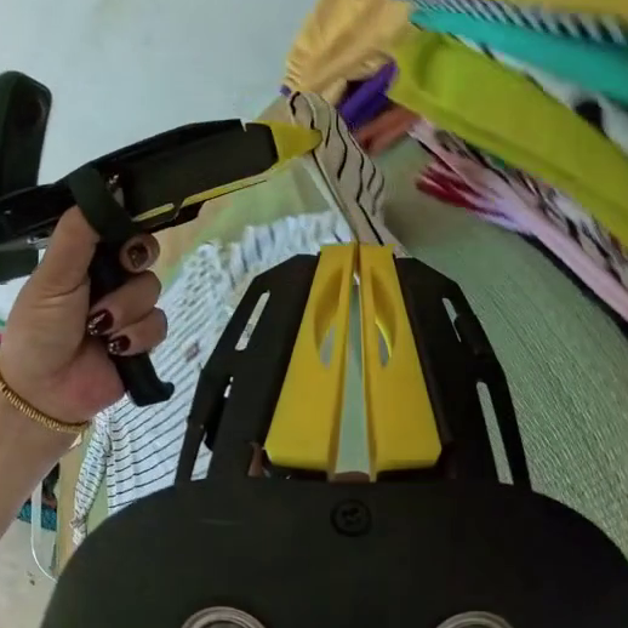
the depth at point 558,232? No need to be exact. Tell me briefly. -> The depth is 0.22 m.
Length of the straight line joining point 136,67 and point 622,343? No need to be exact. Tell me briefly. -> That's roughly 1.04 m.
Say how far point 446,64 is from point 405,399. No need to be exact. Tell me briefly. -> About 0.24 m.
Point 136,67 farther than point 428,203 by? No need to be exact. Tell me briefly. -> by 0.27 m
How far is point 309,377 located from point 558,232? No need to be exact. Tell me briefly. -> 0.26 m or so.
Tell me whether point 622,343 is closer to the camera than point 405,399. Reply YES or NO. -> NO.
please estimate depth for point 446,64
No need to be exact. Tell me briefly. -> 0.19 m.
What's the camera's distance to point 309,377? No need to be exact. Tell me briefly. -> The camera is 0.08 m from point 309,377.
